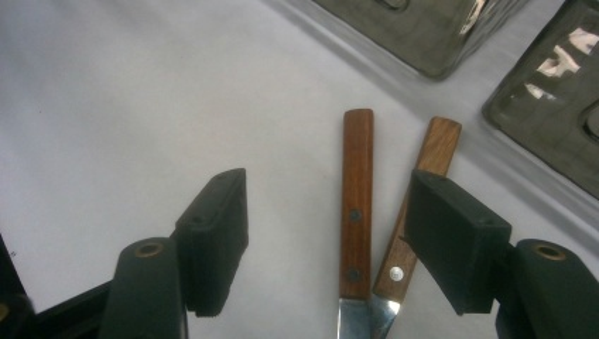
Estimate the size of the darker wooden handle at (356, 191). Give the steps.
Actual size ≈ 9.6 cm
Edges: (354, 298), (359, 109)
Size in pixels = √((359 − 354)² + (298 − 109)²) = 189 px
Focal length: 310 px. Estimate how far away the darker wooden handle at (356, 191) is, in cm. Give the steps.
Distance = focal length × actual size ÷ size in pixels = 310 × 9.6 ÷ 189 = 15.7 cm
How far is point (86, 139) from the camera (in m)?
0.191
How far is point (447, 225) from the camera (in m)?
0.078
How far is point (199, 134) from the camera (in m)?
0.185
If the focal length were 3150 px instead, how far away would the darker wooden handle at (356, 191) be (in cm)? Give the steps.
Distance = focal length × actual size ÷ size in pixels = 3150 × 9.6 ÷ 189 = 160.0 cm
